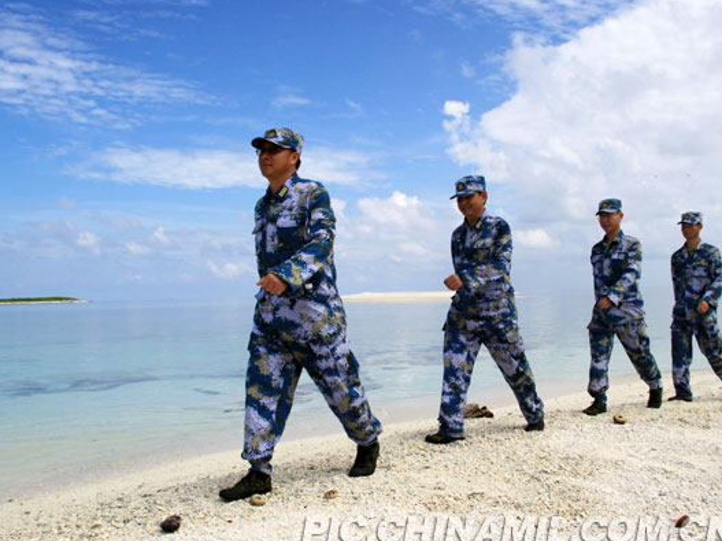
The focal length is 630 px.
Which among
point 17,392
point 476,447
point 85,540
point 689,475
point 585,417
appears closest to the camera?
point 85,540

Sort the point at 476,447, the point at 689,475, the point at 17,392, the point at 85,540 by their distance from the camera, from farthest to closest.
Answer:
the point at 17,392 > the point at 476,447 > the point at 689,475 > the point at 85,540

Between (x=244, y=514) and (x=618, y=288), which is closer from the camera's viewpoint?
(x=244, y=514)

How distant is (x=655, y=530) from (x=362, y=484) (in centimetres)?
170

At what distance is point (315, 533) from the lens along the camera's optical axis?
10.4ft

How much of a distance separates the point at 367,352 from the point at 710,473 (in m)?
12.2

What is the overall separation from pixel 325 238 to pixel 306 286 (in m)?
0.32

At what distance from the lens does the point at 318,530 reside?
10.5ft

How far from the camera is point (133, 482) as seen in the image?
17.4 ft

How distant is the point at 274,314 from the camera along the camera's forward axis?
3868mm

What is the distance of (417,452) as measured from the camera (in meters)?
4.83

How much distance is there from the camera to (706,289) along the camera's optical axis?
302 inches

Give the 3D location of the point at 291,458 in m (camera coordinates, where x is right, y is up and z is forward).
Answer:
(-0.61, -1.65, 5.53)

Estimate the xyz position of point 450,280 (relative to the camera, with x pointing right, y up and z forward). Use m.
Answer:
(0.69, -0.08, 4.85)

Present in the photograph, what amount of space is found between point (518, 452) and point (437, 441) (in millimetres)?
816

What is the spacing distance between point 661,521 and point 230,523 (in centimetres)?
230

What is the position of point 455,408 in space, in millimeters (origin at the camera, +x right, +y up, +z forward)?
(790, -1157, 5228)

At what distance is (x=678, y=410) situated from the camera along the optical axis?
666 centimetres

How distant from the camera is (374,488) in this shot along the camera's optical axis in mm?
3874

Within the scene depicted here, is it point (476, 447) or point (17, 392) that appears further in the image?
point (17, 392)

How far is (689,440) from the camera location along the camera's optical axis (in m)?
4.90

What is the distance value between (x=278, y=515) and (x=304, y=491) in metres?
0.44

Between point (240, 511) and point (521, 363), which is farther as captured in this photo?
point (521, 363)
